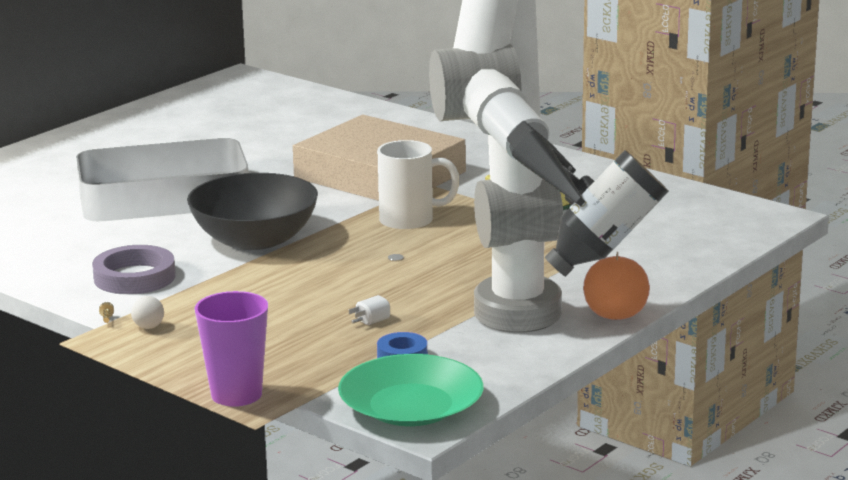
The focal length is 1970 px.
- Give me the range from the camera to the bottle @ 606,213.
[A] 6.5 ft [B] 12.6 ft [C] 48.0 ft [D] 24.6 ft
- [A] 6.5 ft
- I'd like to know the distance between the mug @ 409,184 and the box @ 357,154.
[A] 1.0 ft [B] 0.6 ft
- [B] 0.6 ft
- how far is the bin @ 150,167 from the bottle @ 606,213 in real life
[A] 5.7 ft [B] 3.4 ft [C] 1.2 ft [D] 2.0 ft
- [B] 3.4 ft
- Which is the far one, the point at 211,381 or the bin @ 150,167?
[A] the point at 211,381 [B] the bin @ 150,167
- [B] the bin @ 150,167
- What is the depth value of the box @ 357,154?
[A] 18.8 ft [B] 9.1 ft
- [B] 9.1 ft
